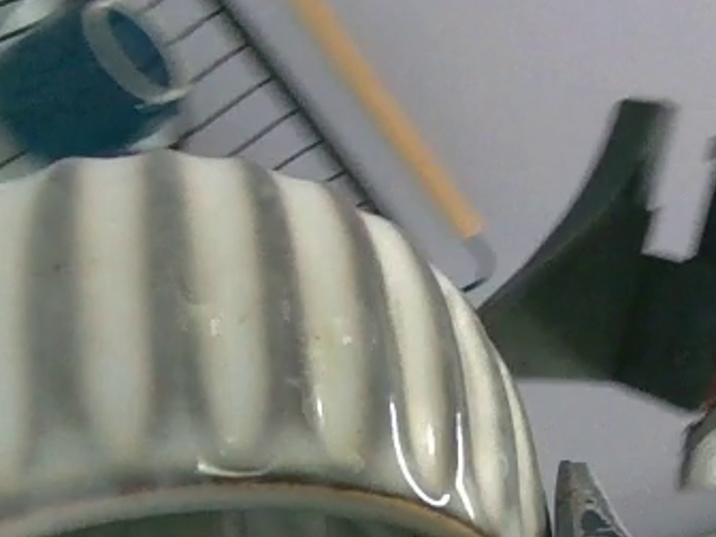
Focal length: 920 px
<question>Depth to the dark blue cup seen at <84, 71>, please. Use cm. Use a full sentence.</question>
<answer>The range from the camera to the dark blue cup seen at <84, 71> is 59.8 cm.</answer>
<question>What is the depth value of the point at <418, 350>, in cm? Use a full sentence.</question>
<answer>The image puts the point at <418, 350> at a depth of 10.1 cm.</answer>
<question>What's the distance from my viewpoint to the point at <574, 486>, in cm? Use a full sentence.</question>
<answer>The point at <574, 486> lies at roughly 11.7 cm from the camera.</answer>
